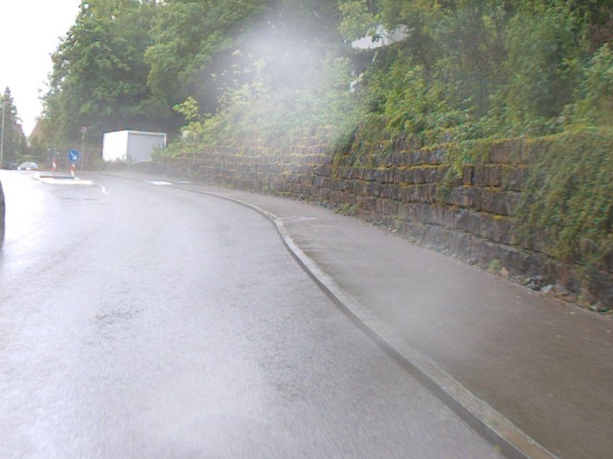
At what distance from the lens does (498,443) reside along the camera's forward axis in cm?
706

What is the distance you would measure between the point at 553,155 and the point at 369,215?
637 inches

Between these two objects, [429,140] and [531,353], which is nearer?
[531,353]

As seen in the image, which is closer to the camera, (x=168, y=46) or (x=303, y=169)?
(x=303, y=169)

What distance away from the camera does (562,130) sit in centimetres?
1664

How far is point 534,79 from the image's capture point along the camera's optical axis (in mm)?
17680

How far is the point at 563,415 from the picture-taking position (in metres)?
7.41

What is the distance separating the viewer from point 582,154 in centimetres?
1437

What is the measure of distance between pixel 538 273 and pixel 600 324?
3240 mm

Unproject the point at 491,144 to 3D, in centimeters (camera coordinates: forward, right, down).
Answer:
(1848, 279, -125)

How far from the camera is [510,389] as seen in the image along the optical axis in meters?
8.21

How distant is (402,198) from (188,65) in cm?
5189

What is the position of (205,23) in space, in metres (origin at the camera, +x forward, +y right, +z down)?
(76.37, -6.47, -12.75)

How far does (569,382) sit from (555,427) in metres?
1.48

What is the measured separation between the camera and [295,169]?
47131mm

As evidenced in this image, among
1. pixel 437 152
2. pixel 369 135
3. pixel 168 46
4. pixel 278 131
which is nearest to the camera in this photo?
pixel 437 152

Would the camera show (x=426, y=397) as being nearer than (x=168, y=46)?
Yes

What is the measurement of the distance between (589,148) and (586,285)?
1769mm

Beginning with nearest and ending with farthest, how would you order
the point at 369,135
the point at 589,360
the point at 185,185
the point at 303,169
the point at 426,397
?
the point at 426,397
the point at 589,360
the point at 369,135
the point at 303,169
the point at 185,185

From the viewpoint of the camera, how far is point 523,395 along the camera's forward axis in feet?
26.3

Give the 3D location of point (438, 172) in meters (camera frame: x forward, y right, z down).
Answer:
(22.91, 2.47, -1.04)

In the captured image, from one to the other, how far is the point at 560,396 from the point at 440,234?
1347cm

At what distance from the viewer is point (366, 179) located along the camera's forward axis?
109ft
